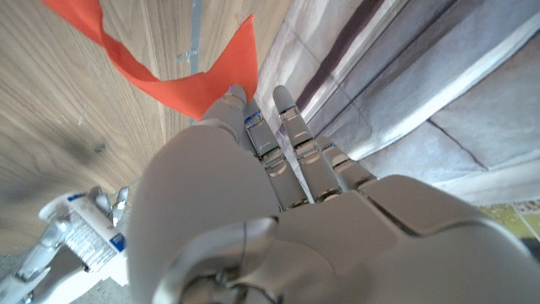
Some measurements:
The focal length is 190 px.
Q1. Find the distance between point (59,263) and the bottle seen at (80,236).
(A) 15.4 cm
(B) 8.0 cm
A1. B

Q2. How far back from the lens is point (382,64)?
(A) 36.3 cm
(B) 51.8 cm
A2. A

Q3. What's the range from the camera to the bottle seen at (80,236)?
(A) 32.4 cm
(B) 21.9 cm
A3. B

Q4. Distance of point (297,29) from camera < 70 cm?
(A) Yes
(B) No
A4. A

